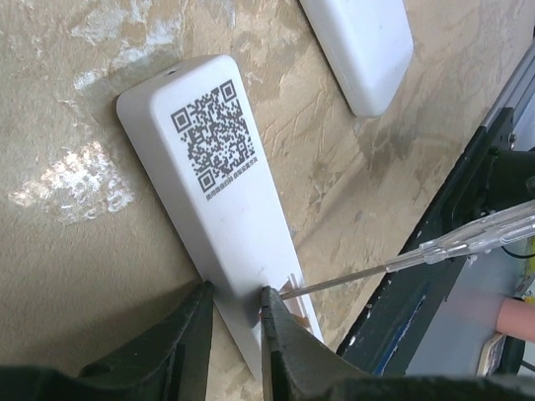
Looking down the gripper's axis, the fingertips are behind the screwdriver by 1.3 centimeters.
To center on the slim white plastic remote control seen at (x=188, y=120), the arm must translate left.
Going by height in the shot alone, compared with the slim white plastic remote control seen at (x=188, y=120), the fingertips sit lower.
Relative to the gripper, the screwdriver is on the right.
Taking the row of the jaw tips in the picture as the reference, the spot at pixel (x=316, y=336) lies below it.
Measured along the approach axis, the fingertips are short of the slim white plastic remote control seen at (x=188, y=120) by 1.4 centimeters.
